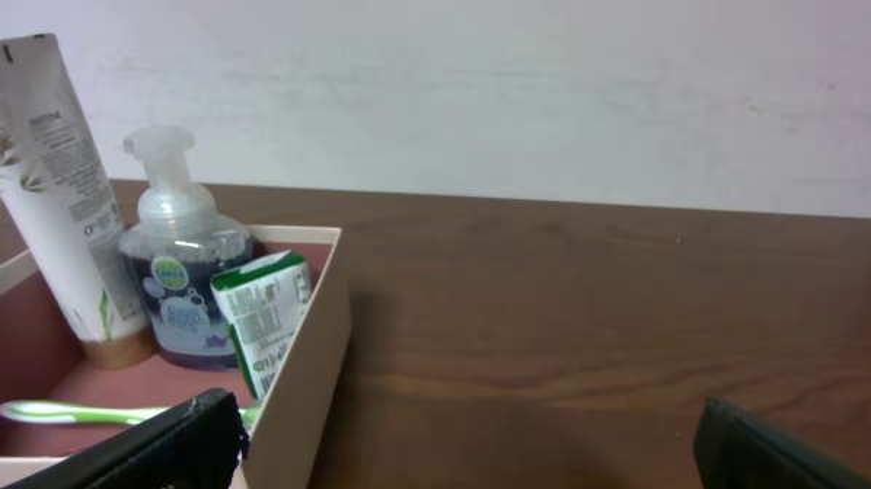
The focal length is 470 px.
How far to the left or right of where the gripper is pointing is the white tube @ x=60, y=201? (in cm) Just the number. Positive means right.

-23.1

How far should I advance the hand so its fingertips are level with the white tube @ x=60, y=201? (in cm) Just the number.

18.4

